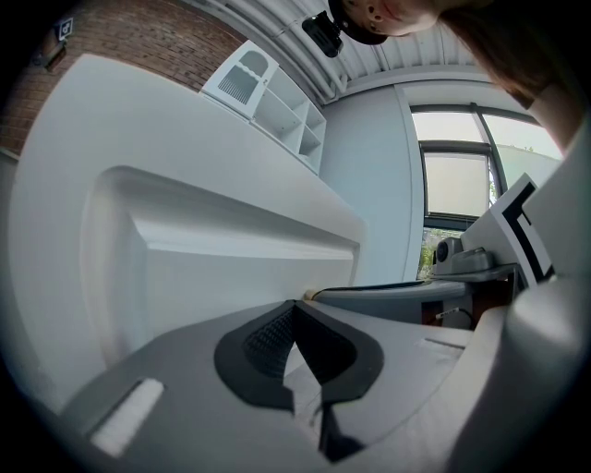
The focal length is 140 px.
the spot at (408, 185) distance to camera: 37.9 inches
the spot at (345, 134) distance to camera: 54.8 inches
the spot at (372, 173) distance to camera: 45.9 inches
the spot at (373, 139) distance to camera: 46.8 inches
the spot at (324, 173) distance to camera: 58.2 inches
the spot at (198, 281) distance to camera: 2.9 inches
